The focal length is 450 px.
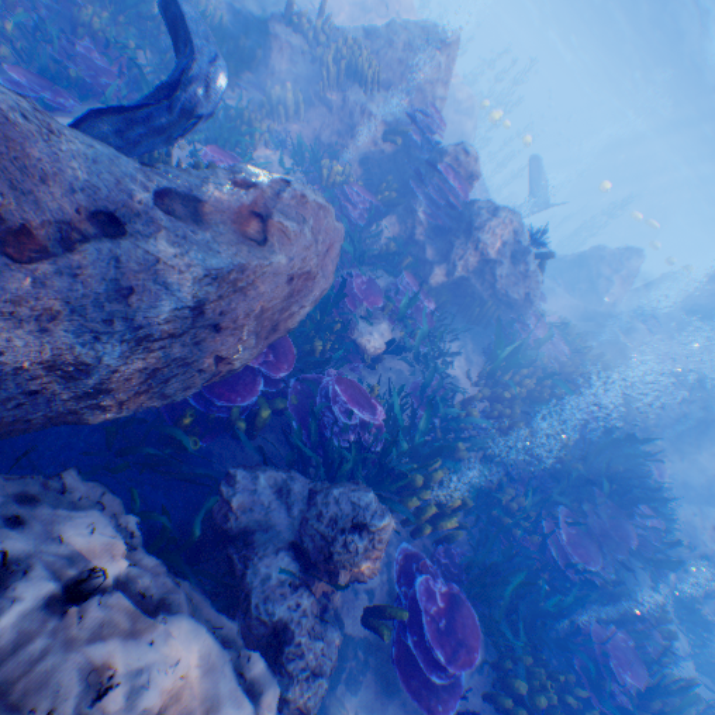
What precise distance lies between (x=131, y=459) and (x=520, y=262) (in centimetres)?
848

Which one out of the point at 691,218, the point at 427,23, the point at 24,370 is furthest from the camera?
the point at 691,218

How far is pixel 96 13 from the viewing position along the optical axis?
315 inches

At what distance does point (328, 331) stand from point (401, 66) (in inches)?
320

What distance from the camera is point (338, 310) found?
8.74 meters

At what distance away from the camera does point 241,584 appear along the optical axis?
4.12 meters

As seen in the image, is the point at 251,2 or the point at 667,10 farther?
the point at 667,10

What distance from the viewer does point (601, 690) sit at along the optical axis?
736 centimetres

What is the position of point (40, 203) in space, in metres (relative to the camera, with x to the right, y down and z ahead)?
(-2.45, -1.19, 3.46)

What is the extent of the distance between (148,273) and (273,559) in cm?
287

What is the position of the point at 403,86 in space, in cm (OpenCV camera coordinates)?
(117, -697, 1170)

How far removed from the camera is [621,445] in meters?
10.1

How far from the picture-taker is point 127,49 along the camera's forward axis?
26.1ft

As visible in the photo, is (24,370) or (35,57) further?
(35,57)

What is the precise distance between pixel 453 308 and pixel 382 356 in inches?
123

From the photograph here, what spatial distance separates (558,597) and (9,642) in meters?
7.68

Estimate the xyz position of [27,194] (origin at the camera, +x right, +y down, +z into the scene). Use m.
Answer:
(-2.50, -1.23, 3.39)

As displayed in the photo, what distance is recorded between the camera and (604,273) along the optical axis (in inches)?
794

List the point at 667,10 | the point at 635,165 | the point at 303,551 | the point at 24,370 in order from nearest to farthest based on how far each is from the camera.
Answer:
1. the point at 24,370
2. the point at 303,551
3. the point at 667,10
4. the point at 635,165

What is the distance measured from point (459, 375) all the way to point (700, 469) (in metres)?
12.0

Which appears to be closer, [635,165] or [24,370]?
[24,370]

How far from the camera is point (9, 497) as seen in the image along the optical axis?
2.07 m

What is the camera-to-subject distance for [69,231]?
12.1 feet
